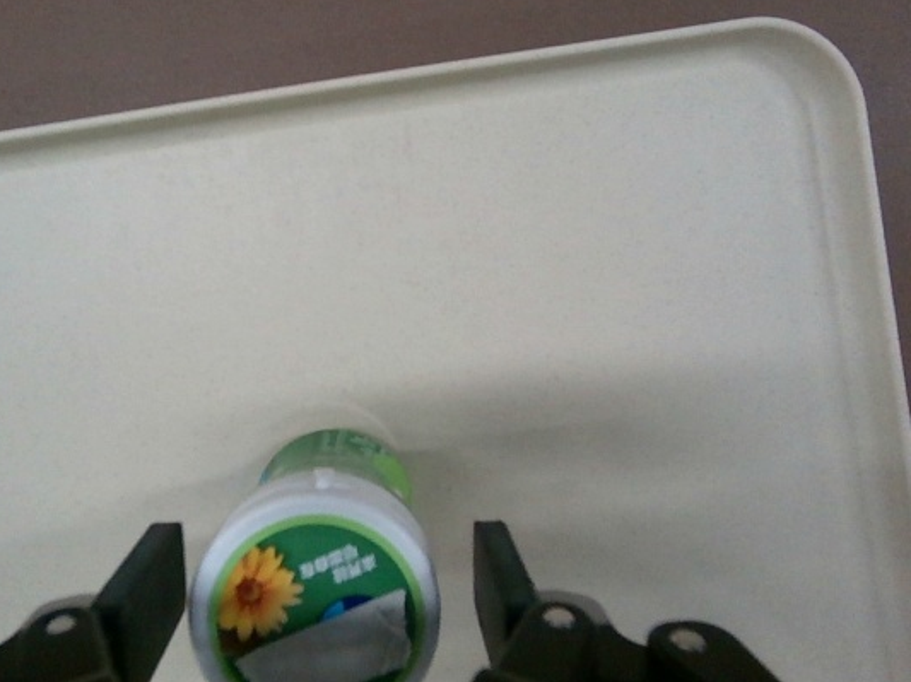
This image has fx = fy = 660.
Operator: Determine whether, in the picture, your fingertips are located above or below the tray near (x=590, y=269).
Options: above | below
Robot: below
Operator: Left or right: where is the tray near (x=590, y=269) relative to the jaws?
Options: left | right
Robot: right
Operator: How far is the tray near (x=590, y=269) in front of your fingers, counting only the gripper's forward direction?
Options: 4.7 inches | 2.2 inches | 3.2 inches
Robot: 3.2 inches
